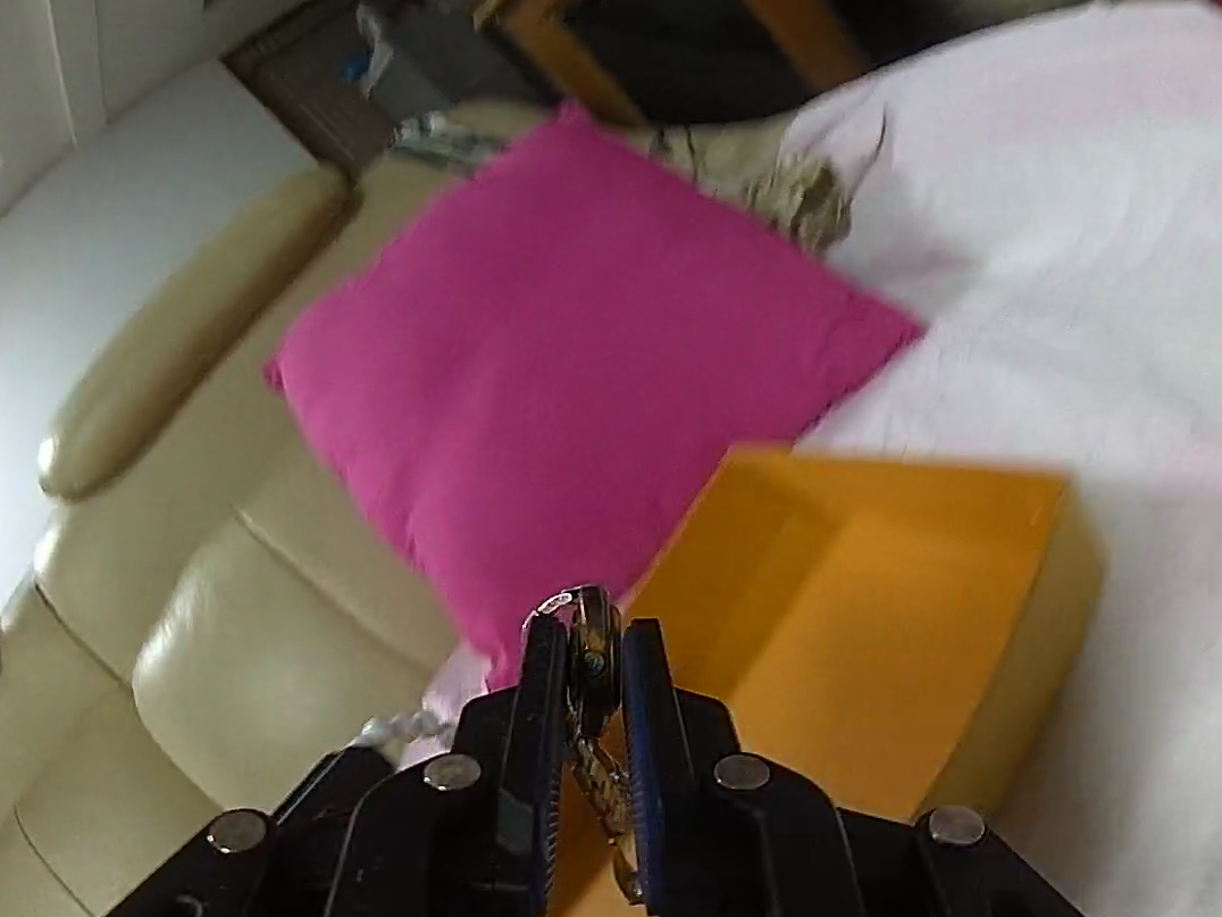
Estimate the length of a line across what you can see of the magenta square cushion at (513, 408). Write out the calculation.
Physical size ≈ 35.1 cm
Edges: (376, 527), (742, 214)
Size in pixels = √((742 - 376)² + (527 - 214)²) = 482 px
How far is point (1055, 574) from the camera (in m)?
0.191
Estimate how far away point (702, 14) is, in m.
0.754
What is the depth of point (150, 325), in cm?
64.9
